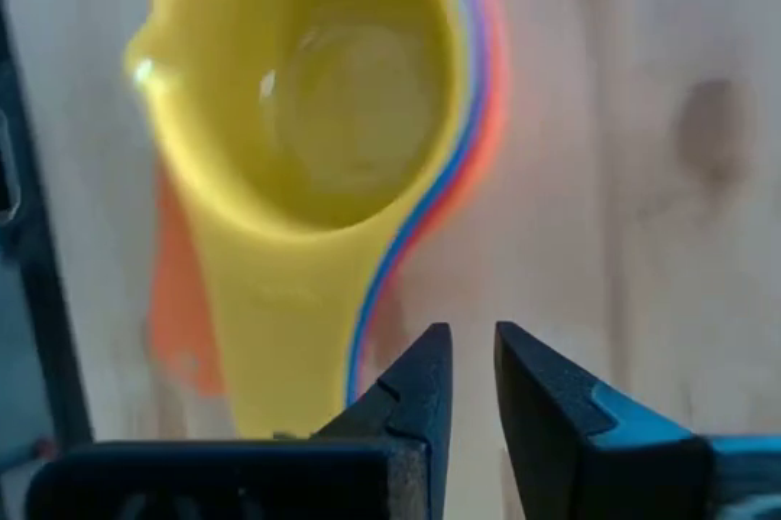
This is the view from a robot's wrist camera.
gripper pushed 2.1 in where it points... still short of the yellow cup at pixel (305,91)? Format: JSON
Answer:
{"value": true}
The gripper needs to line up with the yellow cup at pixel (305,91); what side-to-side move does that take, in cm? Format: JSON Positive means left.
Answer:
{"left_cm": 5.4}
